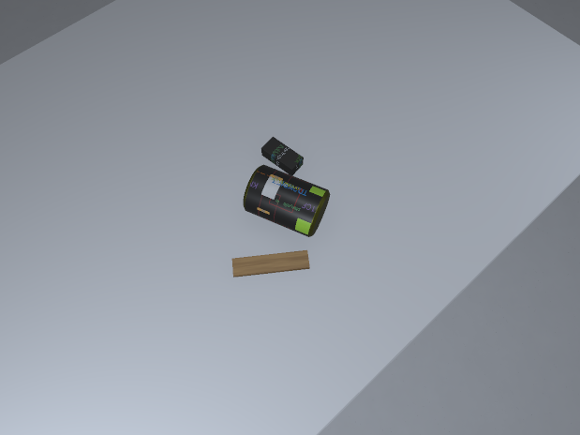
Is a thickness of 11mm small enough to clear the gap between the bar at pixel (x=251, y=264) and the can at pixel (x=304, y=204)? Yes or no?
yes

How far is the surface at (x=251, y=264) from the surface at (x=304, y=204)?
120mm

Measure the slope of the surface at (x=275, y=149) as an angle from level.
1°

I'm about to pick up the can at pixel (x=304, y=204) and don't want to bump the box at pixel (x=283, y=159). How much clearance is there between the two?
24mm

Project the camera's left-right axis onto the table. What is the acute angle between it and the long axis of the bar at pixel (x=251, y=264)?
7°

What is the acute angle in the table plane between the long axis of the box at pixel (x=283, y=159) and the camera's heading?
51°

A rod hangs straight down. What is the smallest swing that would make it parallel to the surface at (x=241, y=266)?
90°

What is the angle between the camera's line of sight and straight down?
24°

